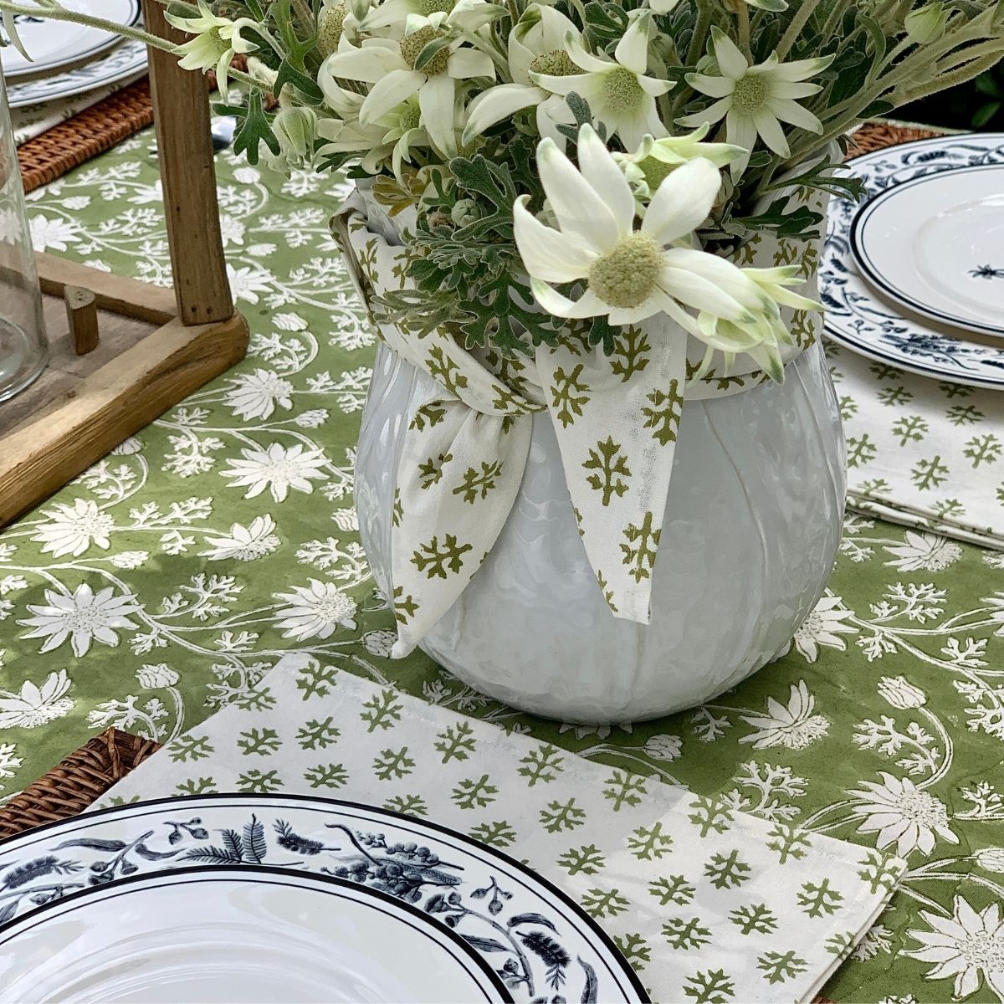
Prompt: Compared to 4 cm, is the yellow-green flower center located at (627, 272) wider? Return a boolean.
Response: False

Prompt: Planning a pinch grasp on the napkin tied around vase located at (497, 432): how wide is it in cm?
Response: 16.5 cm

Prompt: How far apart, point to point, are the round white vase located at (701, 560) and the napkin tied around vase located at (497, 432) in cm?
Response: 8.7 cm

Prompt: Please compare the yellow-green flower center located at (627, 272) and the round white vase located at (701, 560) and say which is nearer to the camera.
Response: The yellow-green flower center

